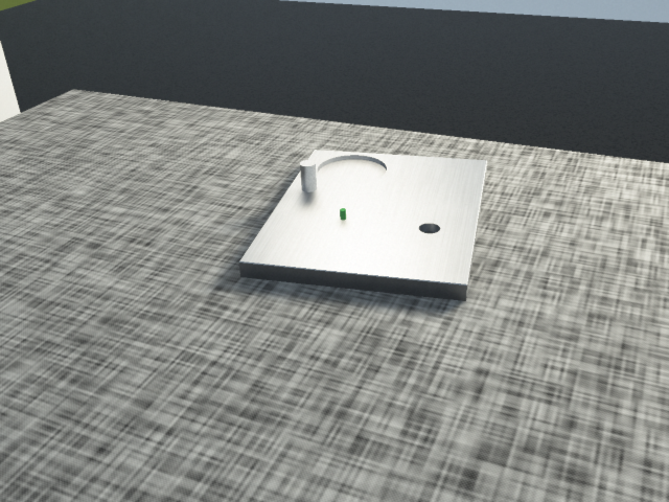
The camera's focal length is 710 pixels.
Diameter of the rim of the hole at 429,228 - 14 millimeters
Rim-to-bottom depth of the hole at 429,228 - 6 millimeters
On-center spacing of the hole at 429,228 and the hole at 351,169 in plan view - 105 millimeters
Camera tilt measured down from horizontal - 31°
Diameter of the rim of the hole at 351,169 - 52 millimeters
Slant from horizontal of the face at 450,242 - 0°
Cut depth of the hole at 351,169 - 4 millimeters
